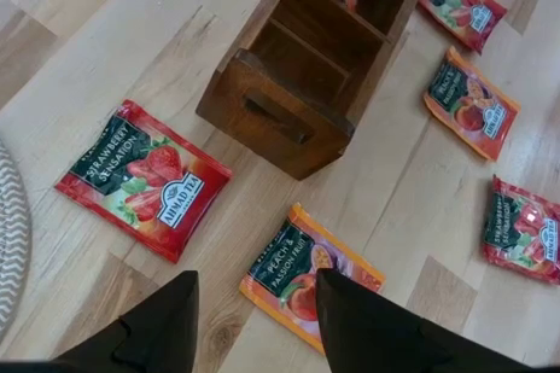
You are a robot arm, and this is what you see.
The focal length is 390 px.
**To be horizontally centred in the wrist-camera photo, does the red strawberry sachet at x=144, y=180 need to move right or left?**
right

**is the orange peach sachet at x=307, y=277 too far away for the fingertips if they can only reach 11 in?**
no

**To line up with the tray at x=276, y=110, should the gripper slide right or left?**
right

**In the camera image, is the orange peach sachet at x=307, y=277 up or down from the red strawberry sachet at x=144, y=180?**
down

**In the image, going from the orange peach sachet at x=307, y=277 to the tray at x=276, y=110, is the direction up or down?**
up

